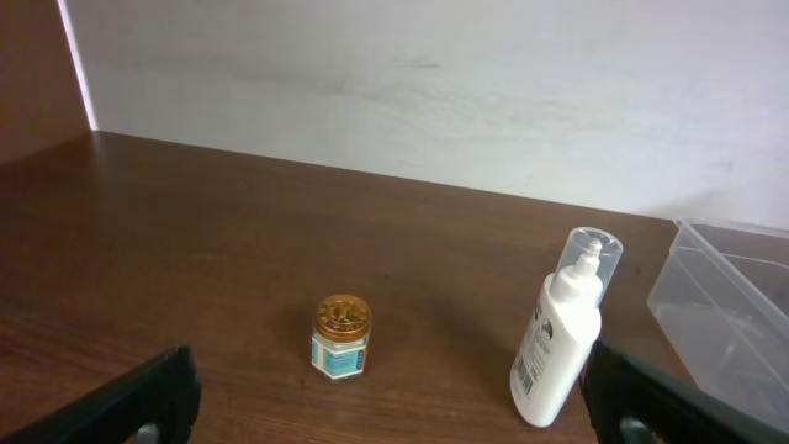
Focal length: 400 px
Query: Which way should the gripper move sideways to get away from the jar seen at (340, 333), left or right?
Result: right
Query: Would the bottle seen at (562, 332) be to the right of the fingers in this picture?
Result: yes
